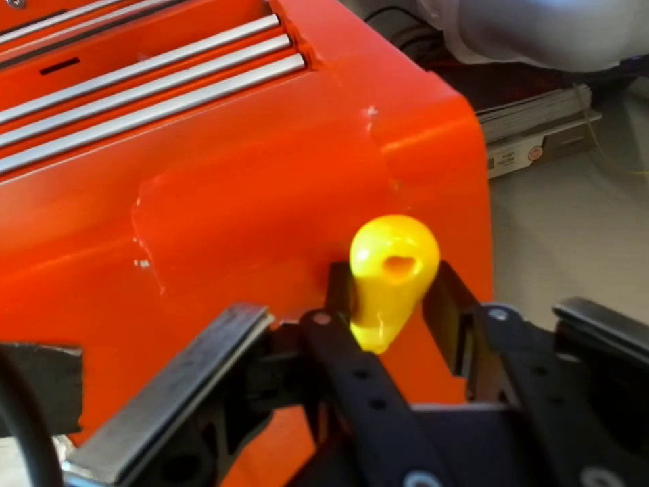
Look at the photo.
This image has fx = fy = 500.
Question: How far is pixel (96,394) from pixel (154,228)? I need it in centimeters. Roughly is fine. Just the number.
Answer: 8

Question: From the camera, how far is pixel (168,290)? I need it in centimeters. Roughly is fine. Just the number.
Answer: 17

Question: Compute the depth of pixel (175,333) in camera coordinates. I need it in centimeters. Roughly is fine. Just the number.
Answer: 18

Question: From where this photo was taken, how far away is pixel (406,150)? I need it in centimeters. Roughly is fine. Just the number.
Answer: 17

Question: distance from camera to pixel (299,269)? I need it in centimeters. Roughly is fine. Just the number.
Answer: 18

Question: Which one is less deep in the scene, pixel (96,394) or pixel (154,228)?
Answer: pixel (154,228)

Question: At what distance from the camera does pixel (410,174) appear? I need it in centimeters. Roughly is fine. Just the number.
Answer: 17

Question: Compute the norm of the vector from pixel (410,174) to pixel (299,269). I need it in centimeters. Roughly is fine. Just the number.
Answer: 5

